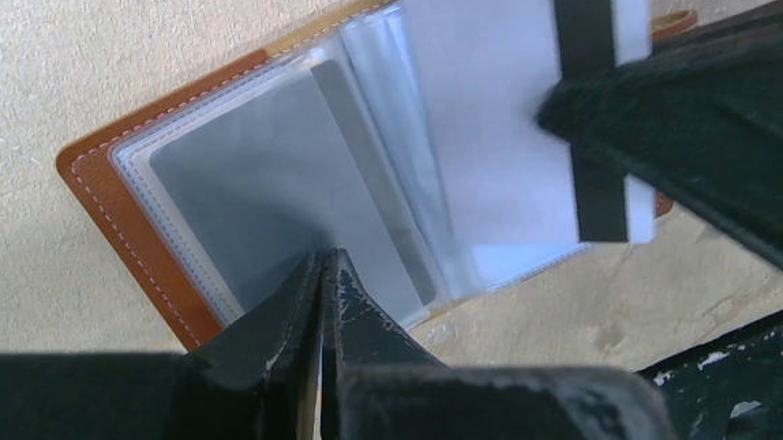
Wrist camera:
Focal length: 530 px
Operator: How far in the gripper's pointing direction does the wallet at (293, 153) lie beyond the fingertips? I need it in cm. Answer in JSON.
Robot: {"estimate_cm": 1.7}
